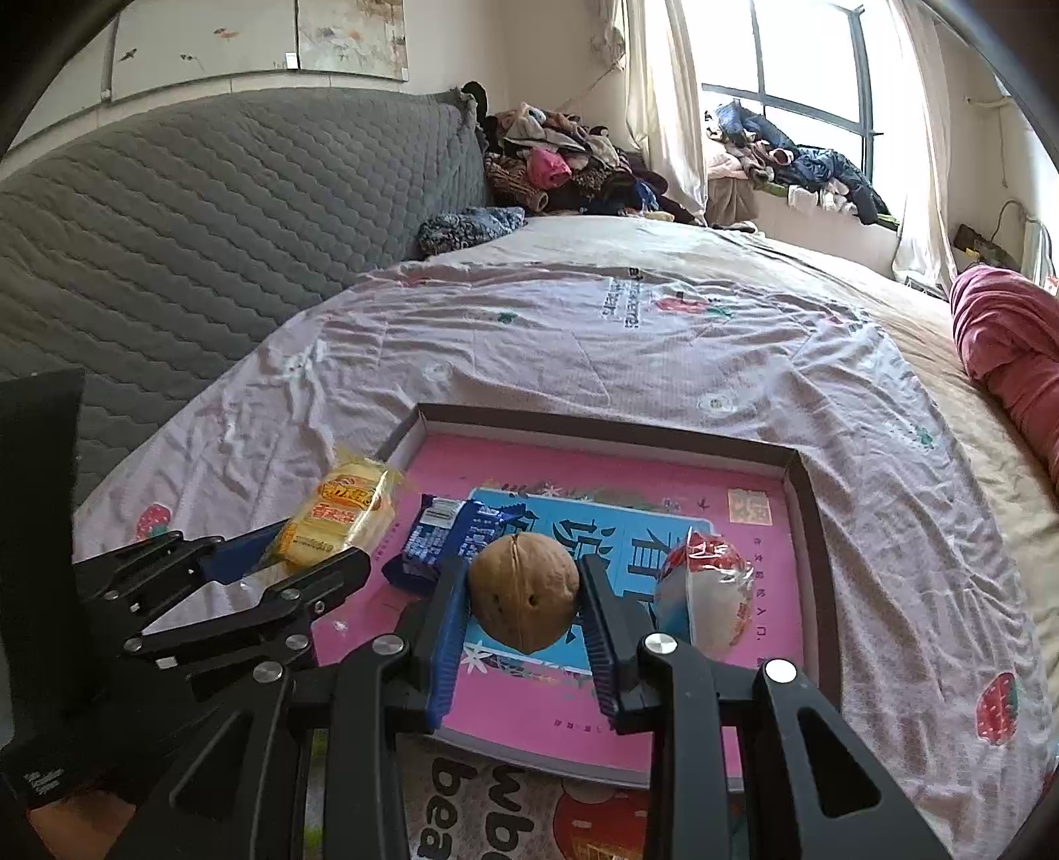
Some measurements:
is the walnut farther from the camera than the pink book or closer? pick one please
a. farther b. closer
Answer: b.
Which way across the photo must the walnut be dragged so that it reaches the pink book? Pick right or left.
a. left b. right
Answer: b.
Does the width of the walnut fall short of 2.2 inches?
a. Yes b. No
Answer: a.
